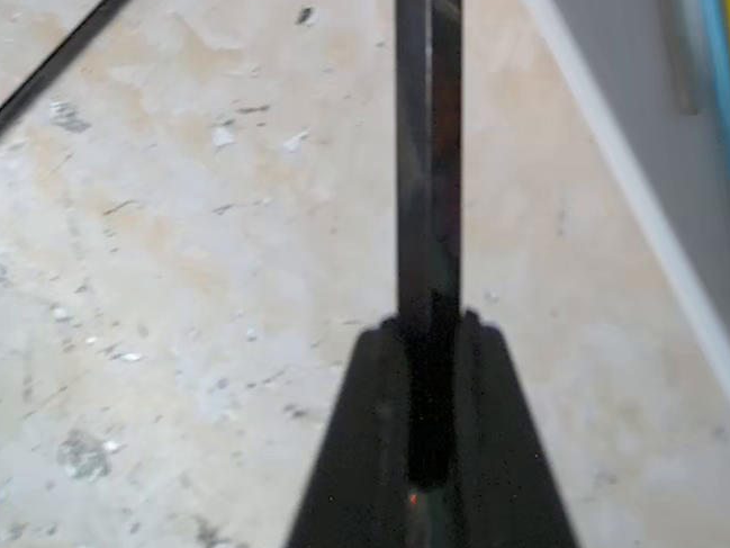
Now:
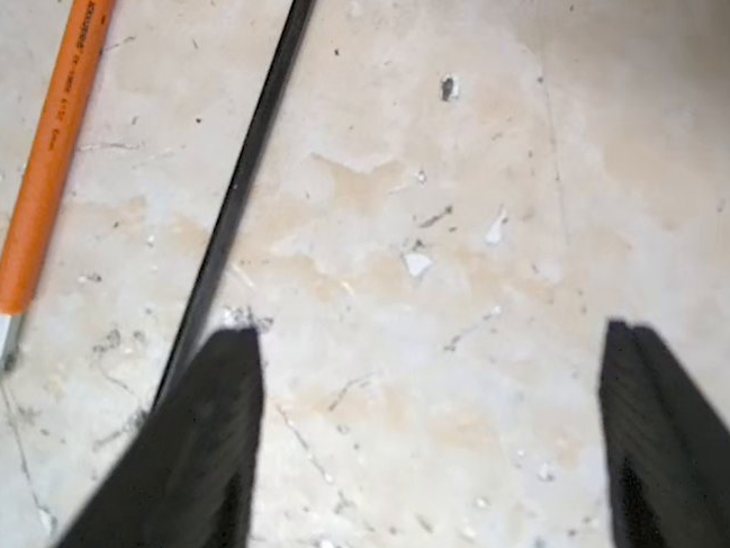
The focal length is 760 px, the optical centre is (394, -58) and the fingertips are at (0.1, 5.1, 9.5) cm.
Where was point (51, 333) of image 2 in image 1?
out of view
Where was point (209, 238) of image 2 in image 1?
[64, 38]
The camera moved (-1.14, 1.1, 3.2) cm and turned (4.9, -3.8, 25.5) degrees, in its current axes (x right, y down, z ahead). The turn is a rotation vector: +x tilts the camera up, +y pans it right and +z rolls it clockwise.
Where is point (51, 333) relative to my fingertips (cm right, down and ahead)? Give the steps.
In image 1: out of view, so can't triangulate
Depth ≈ 22.4 cm
Right of the camera ≈ -10.2 cm
Down from the camera ≈ 10.8 cm
From the fingertips = (right, down, depth) − fingertips = (-10.2, 10.8, 22.4) − (0.1, 5.1, 9.5) = (-10.3, 5.7, 12.9) cm
Between the fingers? no
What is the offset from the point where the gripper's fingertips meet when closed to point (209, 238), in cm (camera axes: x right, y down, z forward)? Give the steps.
In image 1: (64, 38)
Lens distortion: small, but non-square pixels can throw off triangulation
Depth ≈ 22.0 cm
Right of the camera ≈ -5.4 cm
Down from the camera ≈ 8.0 cm
From the fingertips = (right, down, depth) − fingertips = (-5.4, 8.0, 22.0) − (0.1, 5.1, 9.5) = (-5.5, 2.9, 12.5) cm
Between the fingers? no
